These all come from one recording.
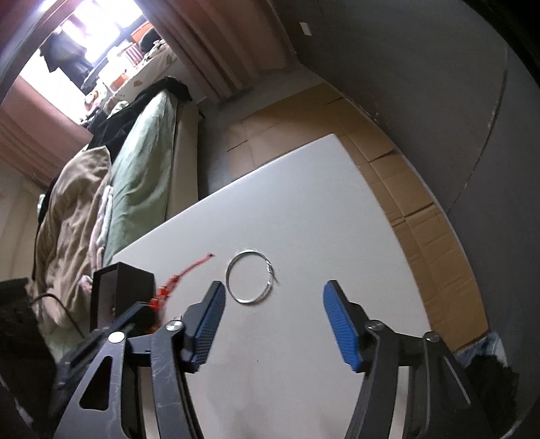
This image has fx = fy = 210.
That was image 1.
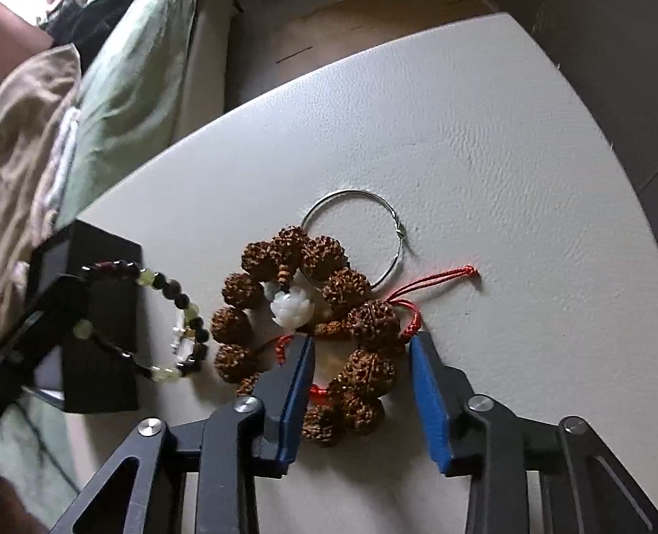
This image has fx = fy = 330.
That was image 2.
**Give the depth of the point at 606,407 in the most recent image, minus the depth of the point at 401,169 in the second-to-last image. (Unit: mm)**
-522

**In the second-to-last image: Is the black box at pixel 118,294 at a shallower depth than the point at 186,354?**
No.

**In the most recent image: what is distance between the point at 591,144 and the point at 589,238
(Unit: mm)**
47

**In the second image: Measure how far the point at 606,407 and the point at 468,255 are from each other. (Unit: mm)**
88

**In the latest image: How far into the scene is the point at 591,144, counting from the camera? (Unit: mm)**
104

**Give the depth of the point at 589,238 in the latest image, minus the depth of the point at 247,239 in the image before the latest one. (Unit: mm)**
-108

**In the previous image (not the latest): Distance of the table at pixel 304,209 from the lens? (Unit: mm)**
193

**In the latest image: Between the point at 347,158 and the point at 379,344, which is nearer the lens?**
point at 379,344

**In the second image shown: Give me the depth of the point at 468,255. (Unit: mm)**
122

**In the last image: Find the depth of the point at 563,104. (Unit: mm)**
113

